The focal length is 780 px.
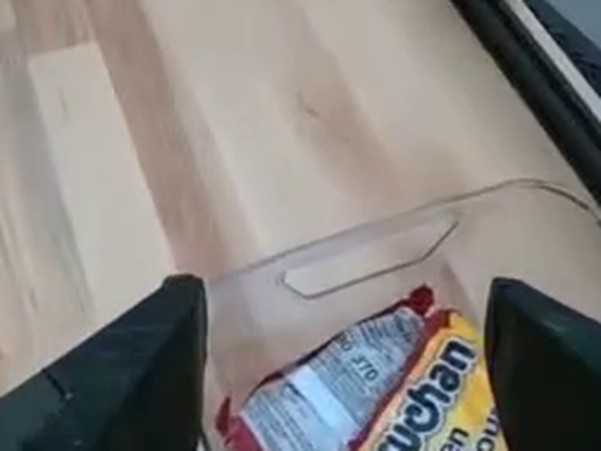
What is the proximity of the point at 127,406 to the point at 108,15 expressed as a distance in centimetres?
46.3

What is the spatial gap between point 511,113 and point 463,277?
12.0 cm

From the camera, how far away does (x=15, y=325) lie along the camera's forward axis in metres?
0.375

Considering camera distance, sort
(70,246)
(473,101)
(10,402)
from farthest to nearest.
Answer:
(473,101) → (70,246) → (10,402)

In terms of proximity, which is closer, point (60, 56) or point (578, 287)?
point (578, 287)

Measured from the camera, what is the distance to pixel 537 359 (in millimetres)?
86

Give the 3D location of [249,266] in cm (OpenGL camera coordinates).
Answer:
(-2.6, -2.0, -39.7)

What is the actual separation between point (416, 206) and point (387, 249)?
0.033 m

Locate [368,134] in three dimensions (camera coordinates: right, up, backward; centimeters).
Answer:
(4.0, 5.3, -44.8)

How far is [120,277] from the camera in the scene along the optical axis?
15.42 inches

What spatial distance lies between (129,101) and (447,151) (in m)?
0.189

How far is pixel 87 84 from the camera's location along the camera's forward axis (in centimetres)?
45.8

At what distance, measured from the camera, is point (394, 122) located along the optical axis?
1.489 ft

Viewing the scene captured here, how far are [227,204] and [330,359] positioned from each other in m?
0.126

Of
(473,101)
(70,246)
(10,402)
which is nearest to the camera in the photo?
(10,402)

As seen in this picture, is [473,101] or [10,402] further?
[473,101]

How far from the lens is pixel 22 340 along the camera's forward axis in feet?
1.220

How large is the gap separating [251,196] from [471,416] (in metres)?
0.185

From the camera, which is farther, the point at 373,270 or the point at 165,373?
the point at 373,270

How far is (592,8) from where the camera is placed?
1.995 metres

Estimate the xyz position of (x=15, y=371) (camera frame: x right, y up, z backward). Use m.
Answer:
(-0.135, -0.069, -0.363)

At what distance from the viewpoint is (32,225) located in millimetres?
406

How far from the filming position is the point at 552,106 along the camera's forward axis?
1.480 feet
